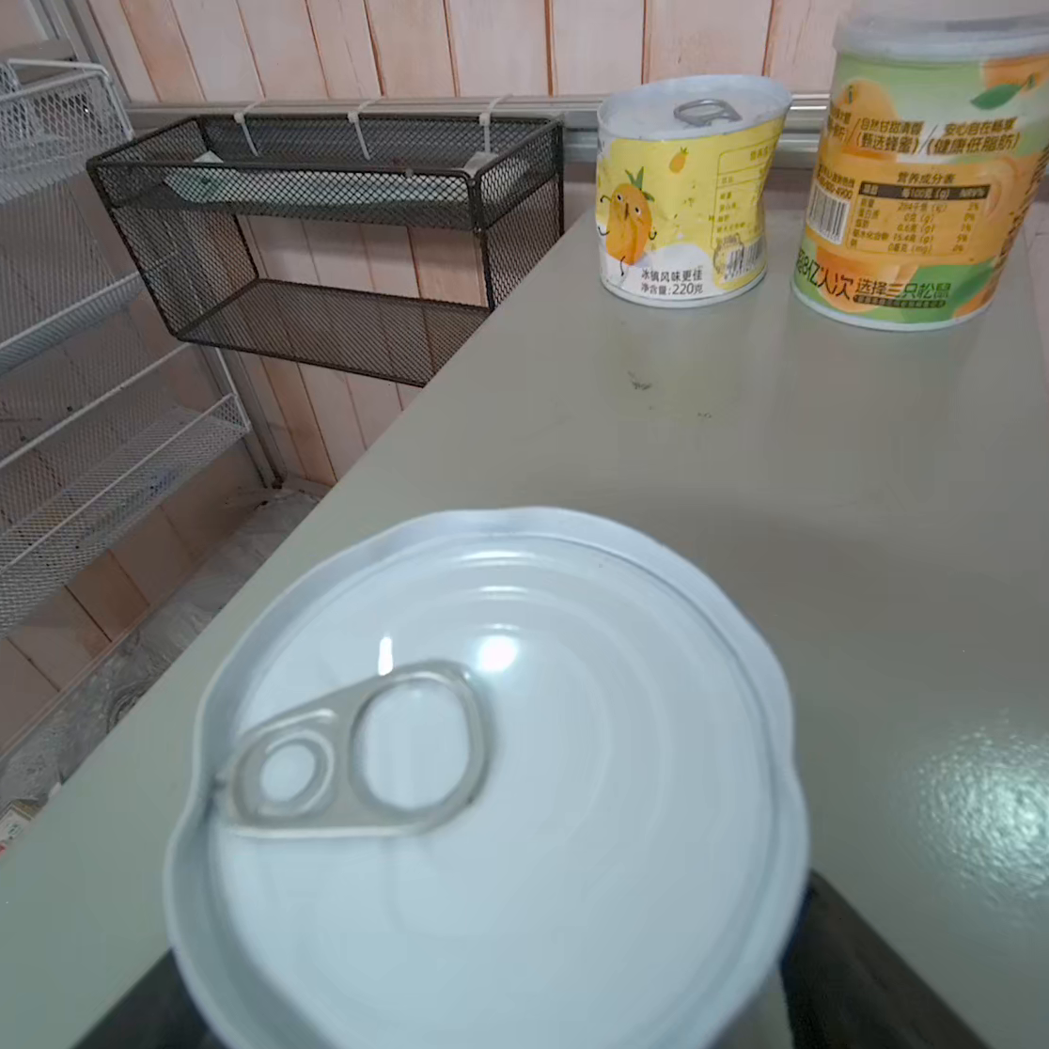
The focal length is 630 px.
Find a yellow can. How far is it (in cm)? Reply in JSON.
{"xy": [685, 134], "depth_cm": 22.7}
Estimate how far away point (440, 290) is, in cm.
57.8
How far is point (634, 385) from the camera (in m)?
0.234
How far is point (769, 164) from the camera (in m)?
0.239
